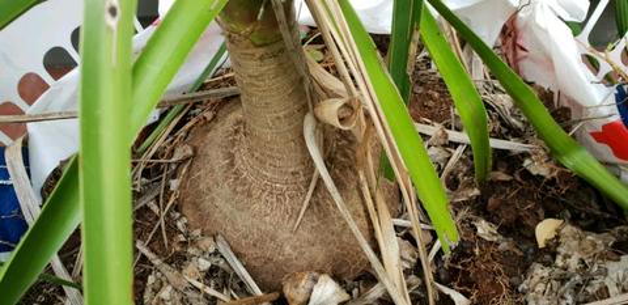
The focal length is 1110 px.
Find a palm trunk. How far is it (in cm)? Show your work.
Location: (271, 110)
Endpoints: (249, 39), (288, 182)
Size in the image = √((288 - 249)² + (182 - 39)²) = 148 px
Physical size ≈ 9.8 cm
Depth = focal length · physical size / size in the image = 1110 · 9.8 / 148 = 73.5 cm
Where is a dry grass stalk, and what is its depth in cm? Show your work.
Location: (237, 266)
Endpoints: (216, 236), (259, 295)
Size in the image = √((259 - 216)² + (295 - 236)²) = 73 px
Physical size ≈ 5.3 cm
Depth = focal length · physical size / size in the image = 1110 · 5.3 / 73 = 80.6 cm
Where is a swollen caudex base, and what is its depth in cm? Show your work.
Location: (274, 178)
Endpoints: (229, 42), (305, 270)
Size in the image = √((305 - 229)² + (270 - 42)²) = 240 px
Physical size ≈ 17.1 cm
Depth = focal length · physical size / size in the image = 1110 · 17.1 / 240 = 79.1 cm
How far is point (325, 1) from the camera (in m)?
0.612
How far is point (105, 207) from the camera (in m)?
0.499
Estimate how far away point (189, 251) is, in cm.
82.4
